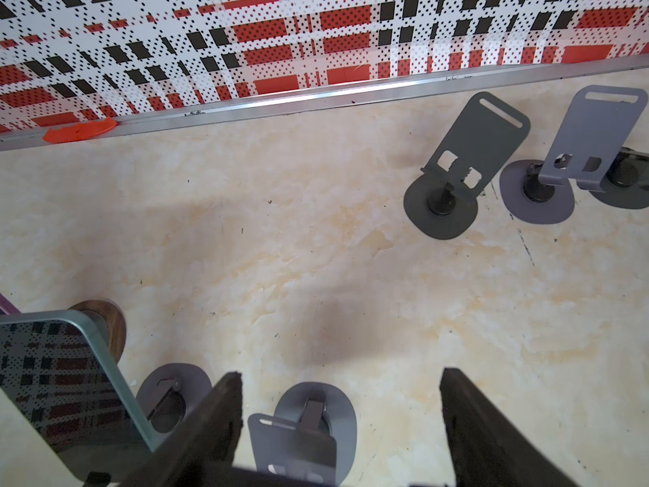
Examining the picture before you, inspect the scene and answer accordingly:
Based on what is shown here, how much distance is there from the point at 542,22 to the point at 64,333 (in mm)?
598

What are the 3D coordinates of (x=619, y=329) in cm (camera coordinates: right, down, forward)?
(29.8, 8.1, 25.5)

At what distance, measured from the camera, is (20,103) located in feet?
1.440

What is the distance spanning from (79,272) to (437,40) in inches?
22.14

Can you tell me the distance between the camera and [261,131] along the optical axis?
0.392 metres

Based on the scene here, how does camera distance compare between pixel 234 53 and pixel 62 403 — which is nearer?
pixel 62 403

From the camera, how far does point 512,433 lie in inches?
2.47

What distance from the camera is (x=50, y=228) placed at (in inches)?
15.10

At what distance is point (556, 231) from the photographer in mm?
294

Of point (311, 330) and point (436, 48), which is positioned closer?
point (311, 330)

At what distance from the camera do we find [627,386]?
0.787 feet

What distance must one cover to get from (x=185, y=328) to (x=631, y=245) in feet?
1.647

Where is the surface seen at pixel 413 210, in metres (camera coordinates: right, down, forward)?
(0.110, -0.038, 0.324)

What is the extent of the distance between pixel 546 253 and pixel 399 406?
0.733ft

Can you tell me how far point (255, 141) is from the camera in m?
0.388

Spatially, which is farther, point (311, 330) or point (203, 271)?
point (203, 271)

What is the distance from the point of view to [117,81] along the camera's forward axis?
0.420 metres
